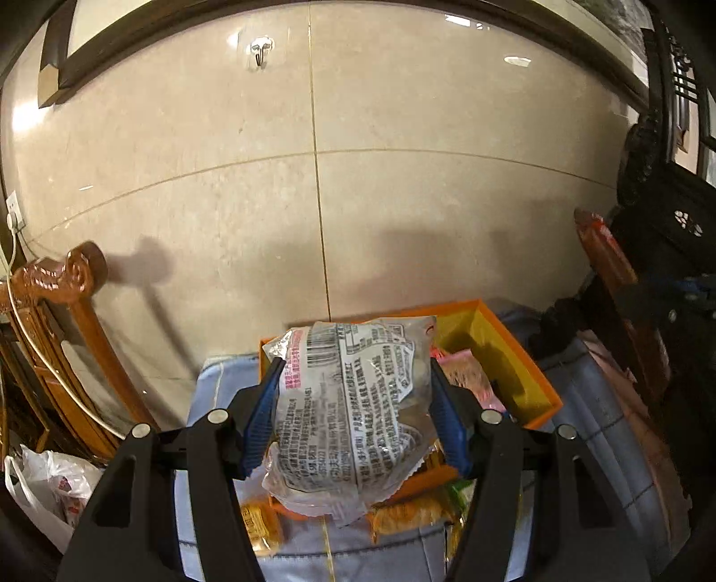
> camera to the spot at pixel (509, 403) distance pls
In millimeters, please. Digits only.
338
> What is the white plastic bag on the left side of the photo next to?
A carved wooden chair
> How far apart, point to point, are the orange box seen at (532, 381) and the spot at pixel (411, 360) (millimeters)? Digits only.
295
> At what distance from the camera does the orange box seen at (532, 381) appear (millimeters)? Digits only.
289
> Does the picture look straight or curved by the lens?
Curved, like a fisheye view
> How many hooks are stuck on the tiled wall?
One
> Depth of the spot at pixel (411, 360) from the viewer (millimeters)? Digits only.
99
